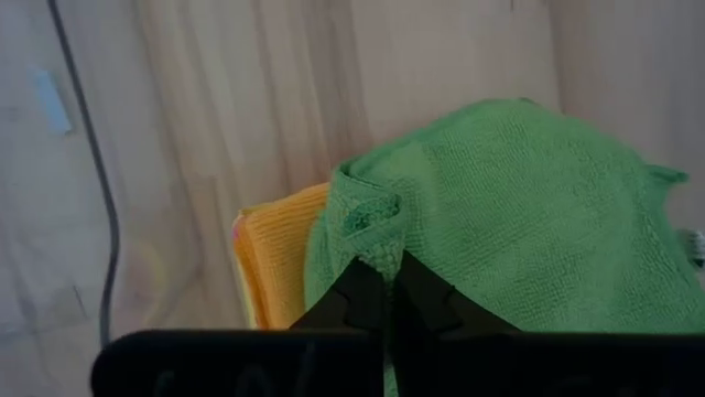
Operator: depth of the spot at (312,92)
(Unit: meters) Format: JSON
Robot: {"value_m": 0.185}
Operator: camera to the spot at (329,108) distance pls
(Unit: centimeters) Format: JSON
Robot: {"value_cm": 18.7}
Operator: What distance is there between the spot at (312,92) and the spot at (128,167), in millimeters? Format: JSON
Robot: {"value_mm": 101}
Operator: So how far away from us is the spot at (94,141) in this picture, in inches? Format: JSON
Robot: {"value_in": 7.0}
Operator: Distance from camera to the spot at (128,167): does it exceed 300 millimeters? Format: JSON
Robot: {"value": false}
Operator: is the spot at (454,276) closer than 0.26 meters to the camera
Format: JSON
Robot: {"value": true}
